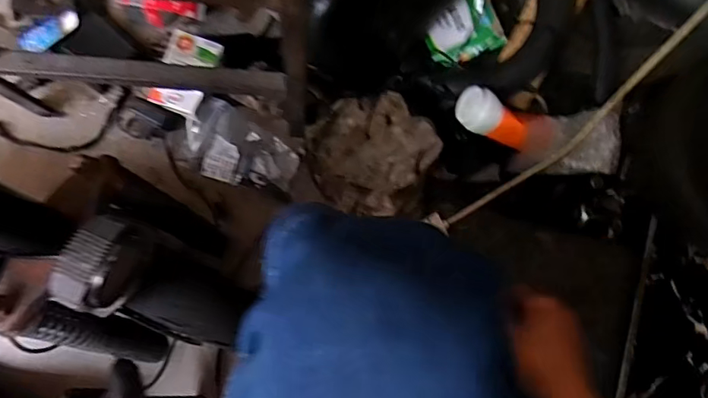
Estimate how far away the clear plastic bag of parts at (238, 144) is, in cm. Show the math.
Endpoints: (184, 125), (296, 171)
Physical size ≈ 16.7 cm
Apparent size = √((296 - 184)² + (171 - 125)²) = 121 px
Focal length ≈ 500 px
Distance = focal length × physical size / apparent size = 500 × 16.7 / 121 = 69.0 cm
